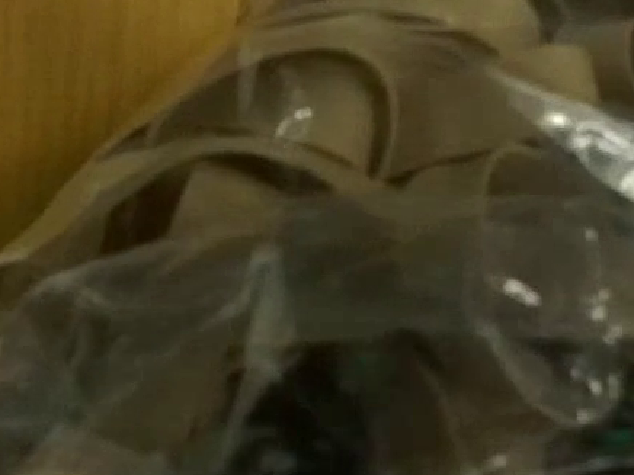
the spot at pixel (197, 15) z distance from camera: 27.8 centimeters.
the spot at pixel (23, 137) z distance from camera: 28.8 centimeters.
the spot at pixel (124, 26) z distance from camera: 28.0 centimeters.
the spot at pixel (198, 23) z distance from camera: 27.8 centimeters.
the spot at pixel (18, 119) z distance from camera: 28.7 centimeters.
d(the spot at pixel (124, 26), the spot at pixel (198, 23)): 1.9 centimeters.
